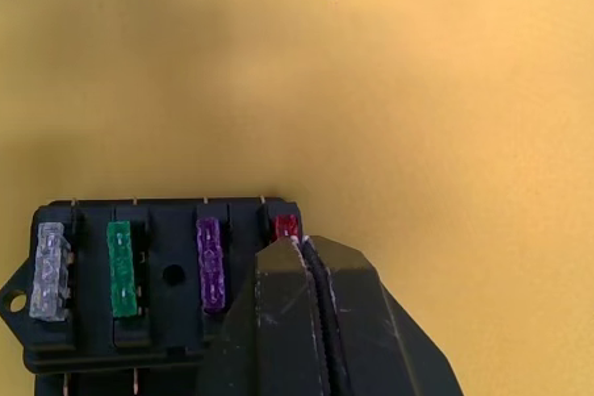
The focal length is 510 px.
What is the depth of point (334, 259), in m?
0.082
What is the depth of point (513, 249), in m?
0.133
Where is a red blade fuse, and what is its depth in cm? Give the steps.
Pixel: (210, 254)
Edge pixels: (207, 217), (214, 312)
Apparent size = √((214 − 207)² + (312 − 217)²) = 95 px
Actual size ≈ 2.4 cm
Depth = focal length × actual size / apparent size = 510 × 2.4 / 95 = 12.9 cm
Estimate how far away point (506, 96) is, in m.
0.149
